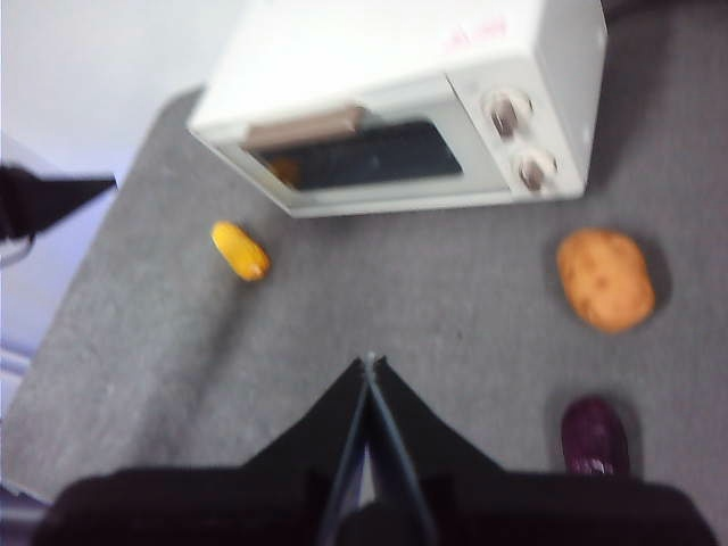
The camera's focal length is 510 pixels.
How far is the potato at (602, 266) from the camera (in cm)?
41.3
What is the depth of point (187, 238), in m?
0.803
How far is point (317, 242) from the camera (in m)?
0.649
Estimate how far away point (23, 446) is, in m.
0.771
